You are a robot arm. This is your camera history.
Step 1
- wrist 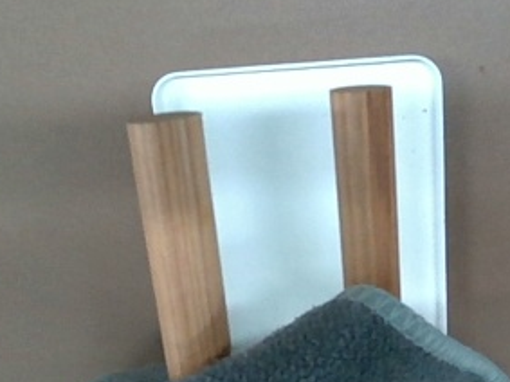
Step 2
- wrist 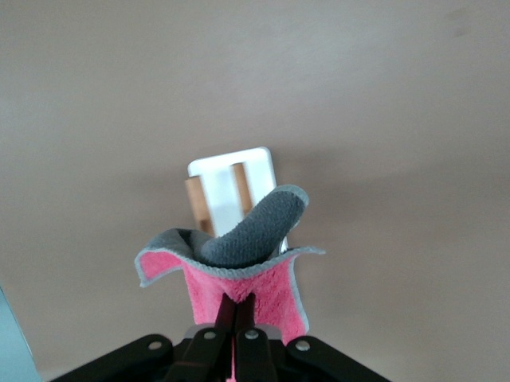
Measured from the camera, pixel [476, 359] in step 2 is forty-nine centimetres away.
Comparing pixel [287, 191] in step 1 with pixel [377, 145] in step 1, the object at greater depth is pixel [287, 191] in step 1.
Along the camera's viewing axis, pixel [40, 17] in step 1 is twenty-seven centimetres out.
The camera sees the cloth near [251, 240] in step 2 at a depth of sixteen centimetres.
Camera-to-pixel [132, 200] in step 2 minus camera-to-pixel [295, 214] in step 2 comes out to twenty-five centimetres.
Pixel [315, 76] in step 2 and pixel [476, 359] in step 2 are fifty centimetres apart.
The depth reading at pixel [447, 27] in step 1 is twenty-five centimetres.
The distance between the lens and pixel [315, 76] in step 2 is thirty-eight centimetres.
